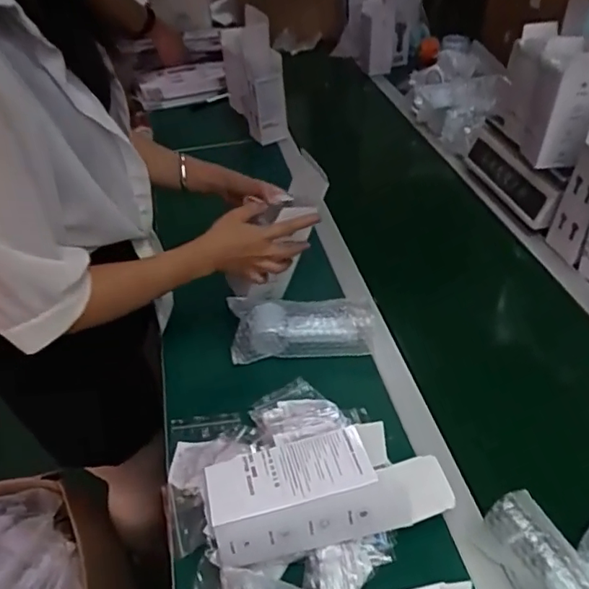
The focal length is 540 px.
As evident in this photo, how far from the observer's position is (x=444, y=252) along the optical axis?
1.211 metres

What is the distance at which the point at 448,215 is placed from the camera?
1201 mm

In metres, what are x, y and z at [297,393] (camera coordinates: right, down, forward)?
(0.004, 0.133, 0.726)

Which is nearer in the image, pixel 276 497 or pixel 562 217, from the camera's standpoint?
pixel 276 497

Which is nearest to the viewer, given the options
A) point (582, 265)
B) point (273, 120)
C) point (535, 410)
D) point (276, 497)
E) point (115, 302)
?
point (276, 497)

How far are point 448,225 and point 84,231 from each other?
0.841 m

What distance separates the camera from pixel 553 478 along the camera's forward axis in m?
1.053

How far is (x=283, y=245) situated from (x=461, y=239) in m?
0.577

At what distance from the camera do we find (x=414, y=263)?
1.254 m

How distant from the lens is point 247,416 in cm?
70.1

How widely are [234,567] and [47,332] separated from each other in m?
0.291

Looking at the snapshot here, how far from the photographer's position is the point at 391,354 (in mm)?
770

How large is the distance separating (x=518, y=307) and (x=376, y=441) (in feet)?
2.187

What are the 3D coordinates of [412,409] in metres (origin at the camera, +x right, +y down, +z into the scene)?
(0.167, 0.163, 0.770)

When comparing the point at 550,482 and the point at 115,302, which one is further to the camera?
the point at 550,482

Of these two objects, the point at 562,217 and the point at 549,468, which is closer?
the point at 562,217

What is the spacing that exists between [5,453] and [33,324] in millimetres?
1699

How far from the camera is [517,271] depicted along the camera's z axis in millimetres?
1111

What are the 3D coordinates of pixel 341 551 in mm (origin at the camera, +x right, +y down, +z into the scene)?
(47, 257, 544)

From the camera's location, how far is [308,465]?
0.541m

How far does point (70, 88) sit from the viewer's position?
0.518 m

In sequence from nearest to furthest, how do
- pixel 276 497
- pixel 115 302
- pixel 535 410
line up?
1. pixel 276 497
2. pixel 115 302
3. pixel 535 410

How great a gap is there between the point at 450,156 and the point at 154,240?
692 millimetres
